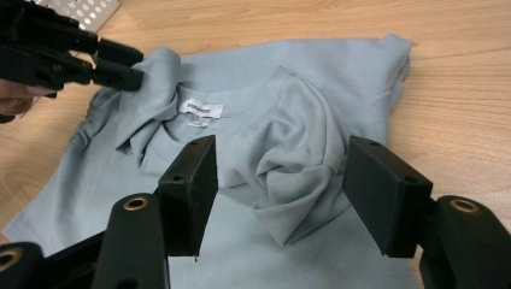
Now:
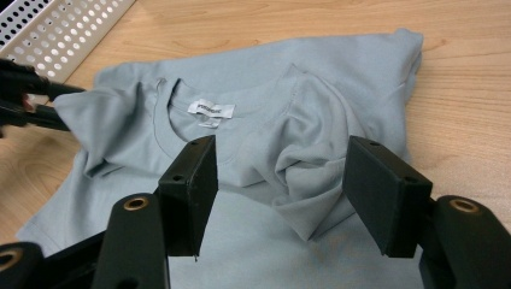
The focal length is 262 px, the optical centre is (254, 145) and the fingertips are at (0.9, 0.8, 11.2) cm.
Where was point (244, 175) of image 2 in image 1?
[227, 176]
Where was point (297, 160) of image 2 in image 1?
[277, 165]
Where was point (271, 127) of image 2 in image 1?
[255, 129]
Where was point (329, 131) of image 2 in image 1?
[309, 137]
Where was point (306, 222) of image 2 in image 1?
[282, 227]
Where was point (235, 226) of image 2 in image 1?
[217, 228]
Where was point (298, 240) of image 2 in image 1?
[275, 244]
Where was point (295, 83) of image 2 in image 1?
[282, 86]
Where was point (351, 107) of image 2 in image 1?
[332, 113]
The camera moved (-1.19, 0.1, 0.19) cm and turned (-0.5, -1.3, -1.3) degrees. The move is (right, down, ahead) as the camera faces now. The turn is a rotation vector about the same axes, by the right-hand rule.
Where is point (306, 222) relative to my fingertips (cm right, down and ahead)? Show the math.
Same point in image 1: (282, 227)
Lens distortion: small
Corrected for the turn = (282, 227) rotated by (0.5, 1.3, 1.3) degrees = (286, 225)
Shift in x = 286 − 306 = -20 px
Pixels from centre = 286 − 254 = 32 px
Depth = (focal length × move right − pixels from centre × move ahead) ÷ shift = (262 × (-1.19) − 32 × 0.19) ÷ (-20) = (-311.78 − 6.08) ÷ (-20) = -317.86 ÷ (-20) = 15.9 cm
Right of the camera = (x − centre x) × depth ÷ focal length = (306 − 254) × 15.9 ÷ 262 = 3.2 cm
Down from the camera = (y − centre y) × depth ÷ focal length = (222 − 145) × 15.9 ÷ 262 = 4.7 cm
From the fingertips = (right, down, depth) − fingertips = (3.2, 4.7, 15.9) − (0.9, 0.8, 11.2) = (2.3, 3.9, 4.7) cm
Would closing now pinch that exact spot? no
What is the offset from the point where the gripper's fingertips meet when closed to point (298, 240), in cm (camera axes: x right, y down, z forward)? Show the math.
Same point in image 1: (275, 244)
Lens distortion: small
Corrected for the turn = (275, 244) rotated by (0.5, 1.3, 1.3) degrees = (279, 242)
Shift in x = 279 − 298 = -19 px
Pixels from centre = 279 − 254 = 25 px
Depth = (focal length × move right − pixels from centre × move ahead) ÷ shift = (262 × (-1.19) − 25 × 0.19) ÷ (-19) = (-311.78 − 4.75) ÷ (-19) = -316.53 ÷ (-19) = 16.7 cm
Right of the camera = (x − centre x) × depth ÷ focal length = (298 − 254) × 16.7 ÷ 262 = 2.8 cm
Down from the camera = (y − centre y) × depth ÷ focal length = (240 − 145) × 16.7 ÷ 262 = 6.1 cm
From the fingertips = (right, down, depth) − fingertips = (2.8, 6.1, 16.7) − (0.9, 0.8, 11.2) = (1.9, 5.3, 5.5) cm
Would closing now pinch that exact spot? no
